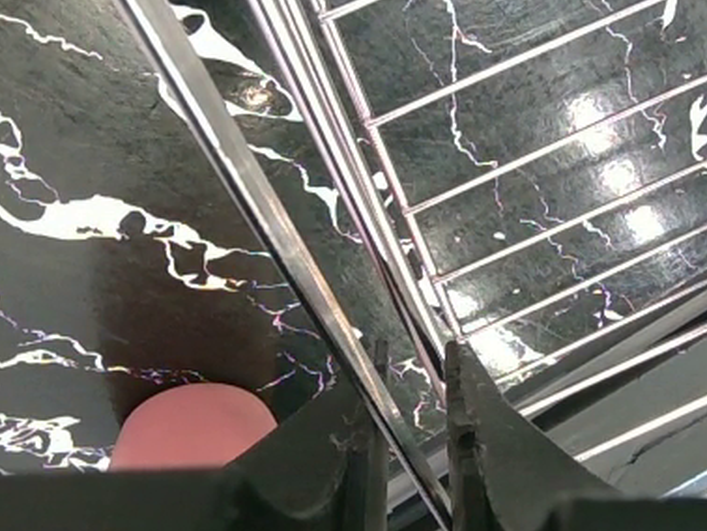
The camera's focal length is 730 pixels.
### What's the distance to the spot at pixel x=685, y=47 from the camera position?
~211 mm

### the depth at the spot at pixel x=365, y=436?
~97 mm

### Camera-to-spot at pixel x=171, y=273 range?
~227 mm

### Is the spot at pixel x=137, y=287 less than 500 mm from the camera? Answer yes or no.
Yes

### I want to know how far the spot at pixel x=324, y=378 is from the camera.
~274 mm

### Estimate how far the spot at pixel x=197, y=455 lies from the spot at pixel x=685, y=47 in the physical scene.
~195 mm

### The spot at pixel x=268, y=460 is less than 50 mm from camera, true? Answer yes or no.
No

